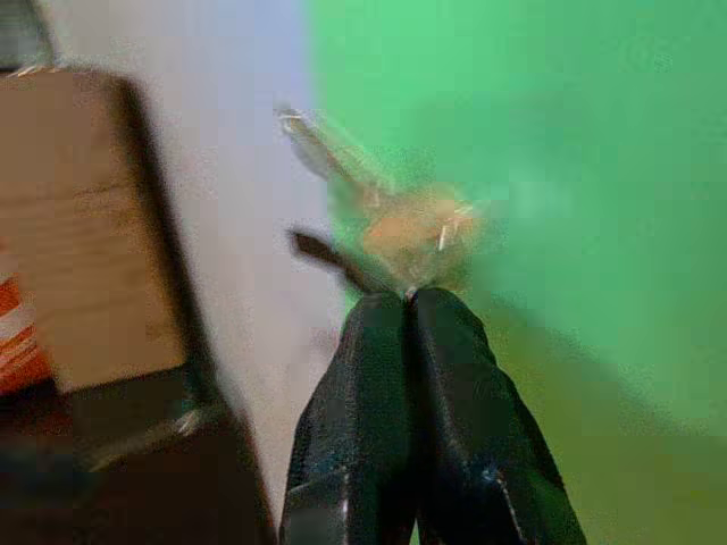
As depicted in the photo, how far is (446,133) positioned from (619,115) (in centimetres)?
4.7

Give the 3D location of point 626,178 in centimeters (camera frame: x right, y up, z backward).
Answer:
(5.0, 1.7, -8.6)

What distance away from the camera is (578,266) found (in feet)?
0.326

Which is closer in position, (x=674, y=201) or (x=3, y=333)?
(x=674, y=201)

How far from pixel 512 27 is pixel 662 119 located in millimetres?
38

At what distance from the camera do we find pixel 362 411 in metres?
0.062

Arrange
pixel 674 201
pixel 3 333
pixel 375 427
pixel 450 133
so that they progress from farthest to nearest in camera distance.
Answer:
pixel 3 333, pixel 450 133, pixel 674 201, pixel 375 427

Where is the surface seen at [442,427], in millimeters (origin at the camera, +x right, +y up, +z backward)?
(11, -21, -62)

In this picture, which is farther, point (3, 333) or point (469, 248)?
point (3, 333)

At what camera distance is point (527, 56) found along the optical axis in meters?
0.097

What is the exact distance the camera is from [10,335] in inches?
24.36

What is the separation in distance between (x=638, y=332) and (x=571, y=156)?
0.038 metres

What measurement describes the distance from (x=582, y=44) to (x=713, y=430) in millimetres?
77

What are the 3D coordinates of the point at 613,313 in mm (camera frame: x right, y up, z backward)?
(53, -9, -95)

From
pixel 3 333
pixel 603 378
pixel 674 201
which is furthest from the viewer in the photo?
pixel 3 333

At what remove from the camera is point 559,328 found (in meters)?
0.108

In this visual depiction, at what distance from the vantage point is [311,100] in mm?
194

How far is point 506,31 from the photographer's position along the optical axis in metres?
0.100

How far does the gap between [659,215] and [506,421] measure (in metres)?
0.051

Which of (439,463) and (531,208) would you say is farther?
(531,208)

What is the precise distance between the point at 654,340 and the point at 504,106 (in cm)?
5.9

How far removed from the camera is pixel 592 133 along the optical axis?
89 millimetres

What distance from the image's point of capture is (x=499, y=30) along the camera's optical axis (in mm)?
101
